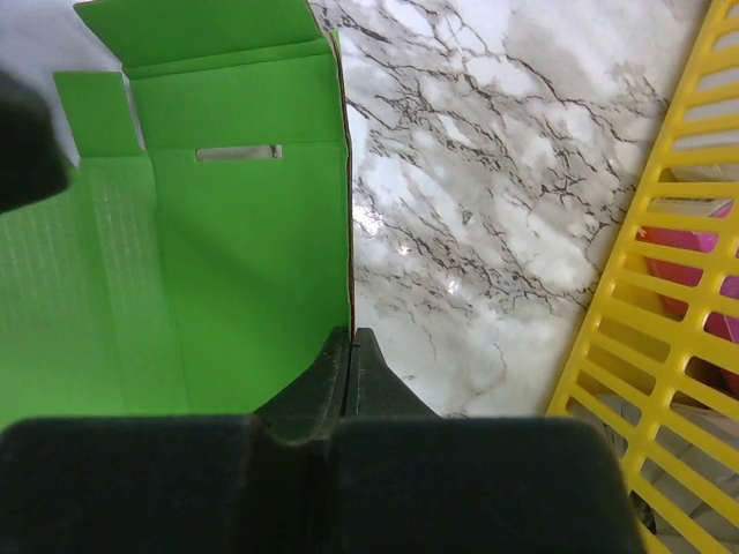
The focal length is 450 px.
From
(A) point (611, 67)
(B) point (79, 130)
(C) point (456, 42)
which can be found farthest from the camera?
(A) point (611, 67)

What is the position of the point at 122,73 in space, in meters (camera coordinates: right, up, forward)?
(-0.085, 0.070, 0.152)

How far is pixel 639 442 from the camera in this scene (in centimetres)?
17.9

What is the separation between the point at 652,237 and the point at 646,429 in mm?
87

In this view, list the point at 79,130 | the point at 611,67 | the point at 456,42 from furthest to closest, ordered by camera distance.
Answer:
the point at 611,67 > the point at 456,42 > the point at 79,130

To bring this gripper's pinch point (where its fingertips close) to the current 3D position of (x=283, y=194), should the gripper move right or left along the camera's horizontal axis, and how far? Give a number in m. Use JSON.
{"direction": "left", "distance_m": 0.024}

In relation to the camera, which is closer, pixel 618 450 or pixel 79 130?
pixel 79 130

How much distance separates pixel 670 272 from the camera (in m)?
0.195

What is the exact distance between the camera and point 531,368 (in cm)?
24.0

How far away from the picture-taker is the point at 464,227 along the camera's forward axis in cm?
20.9

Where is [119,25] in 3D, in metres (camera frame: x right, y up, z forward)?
(-0.078, 0.078, 0.139)

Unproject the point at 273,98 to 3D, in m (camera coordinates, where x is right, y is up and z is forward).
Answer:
(-0.031, 0.057, 0.142)

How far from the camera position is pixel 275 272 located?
16.3cm

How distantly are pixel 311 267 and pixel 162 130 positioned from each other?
2.76 inches

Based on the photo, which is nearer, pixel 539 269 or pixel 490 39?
pixel 490 39

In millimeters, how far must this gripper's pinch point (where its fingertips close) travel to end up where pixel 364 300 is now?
55

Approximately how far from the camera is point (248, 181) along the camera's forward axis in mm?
155

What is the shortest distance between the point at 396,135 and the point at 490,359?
12.0 cm

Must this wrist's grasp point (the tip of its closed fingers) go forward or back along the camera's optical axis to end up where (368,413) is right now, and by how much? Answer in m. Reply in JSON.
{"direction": "back", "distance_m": 0.068}

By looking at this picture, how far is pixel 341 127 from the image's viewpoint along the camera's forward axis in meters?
0.140

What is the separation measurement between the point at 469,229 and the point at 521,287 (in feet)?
0.143

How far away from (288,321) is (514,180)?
0.405ft

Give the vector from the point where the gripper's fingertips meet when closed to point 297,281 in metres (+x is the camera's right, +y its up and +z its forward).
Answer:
(-0.021, 0.019, 0.013)

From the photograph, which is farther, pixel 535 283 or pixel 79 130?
pixel 535 283

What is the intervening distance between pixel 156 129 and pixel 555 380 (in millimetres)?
225

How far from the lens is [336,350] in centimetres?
12.3

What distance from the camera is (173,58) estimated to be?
0.145 meters
